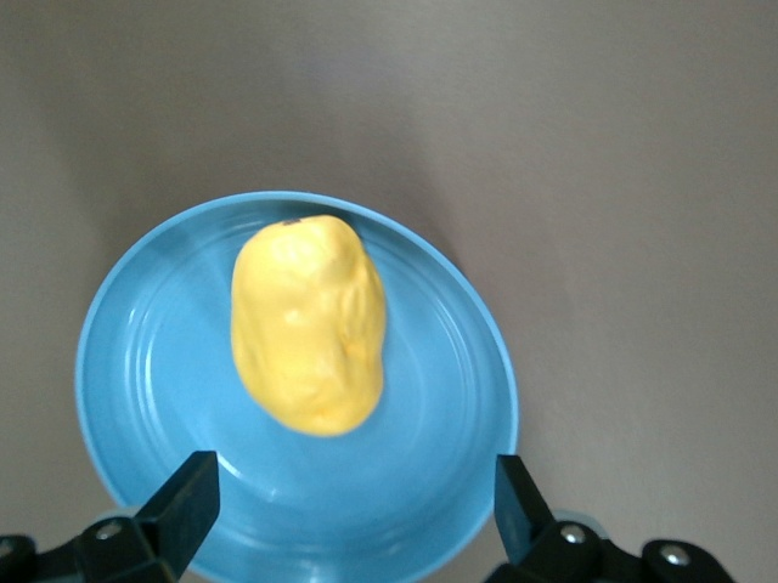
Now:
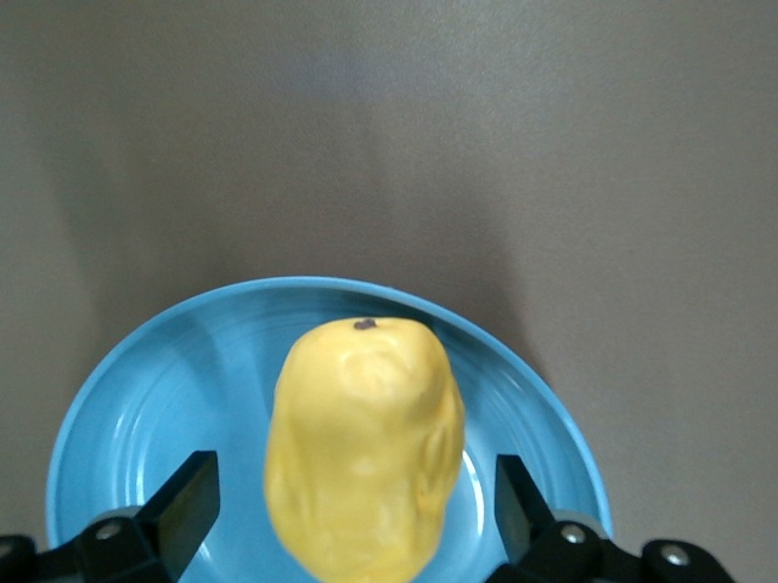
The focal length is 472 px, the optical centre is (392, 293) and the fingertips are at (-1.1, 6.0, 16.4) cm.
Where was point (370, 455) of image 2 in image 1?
[299, 308]
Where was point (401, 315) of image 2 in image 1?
[325, 213]
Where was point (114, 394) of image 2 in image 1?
[123, 299]
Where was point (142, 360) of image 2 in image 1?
[142, 271]
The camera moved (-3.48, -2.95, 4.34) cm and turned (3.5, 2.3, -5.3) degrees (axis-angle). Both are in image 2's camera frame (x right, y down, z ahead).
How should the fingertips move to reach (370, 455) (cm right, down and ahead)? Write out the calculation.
Match in image 1: (299, 308)
Lens distortion: small
Without the rotation = (299, 308) rotated by (-3.5, -2.3, 5.3) degrees = (276, 328)
Parallax in y = 328 - 455 = -127 px
Pixels from centre = 328 - 293 = 35 px
Depth = (focal length × move down - pixels from centre × move ahead) / parallax = (472 × (-2.95) - 35 × 4.34) / (-127) = (-1392.4 - 151.9) / (-127) = -1544.3 / (-127) = 12.2 cm
Right of the camera = (x - centre x) × depth / focal length = (370 - 392) × 12.2 / 472 = -0.6 cm
Down from the camera = (y - centre y) × depth / focal length = (455 - 293) × 12.2 / 472 = 4.2 cm
From the fingertips = (right, down, depth) - fingertips = (-0.6, 4.2, 12.2) - (-1.1, 6.0, 16.4) = (0.5, -1.8, -4.2) cm
Is that point where the fingertips would close? no
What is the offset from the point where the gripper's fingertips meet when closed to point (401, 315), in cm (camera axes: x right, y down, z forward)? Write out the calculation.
Match in image 1: (325, 213)
Lens distortion: small
Without the rotation = (325, 213) rotated by (-3.5, -2.3, 5.3) degrees = (313, 235)
Parallax in x = 313 - 401 = -88 px
Pixels from centre = 313 - 392 = -79 px
Depth = (focal length × move right - pixels from centre × move ahead) / parallax = (472 × (-3.48) - (-79) × 4.34) / (-88) = (-1642.56 - (-342.86)) / (-88) = -1299.7 / (-88) = 14.8 cm
Right of the camera = (x - centre x) × depth / focal length = (401 - 392) × 14.8 / 472 = 0.3 cm
Down from the camera = (y - centre y) × depth / focal length = (315 - 293) × 14.8 / 472 = 0.7 cm
From the fingertips = (right, down, depth) - fingertips = (0.3, 0.7, 14.8) - (-1.1, 6.0, 16.4) = (1.4, -5.3, -1.6) cm
Is that point where the fingertips would close? no
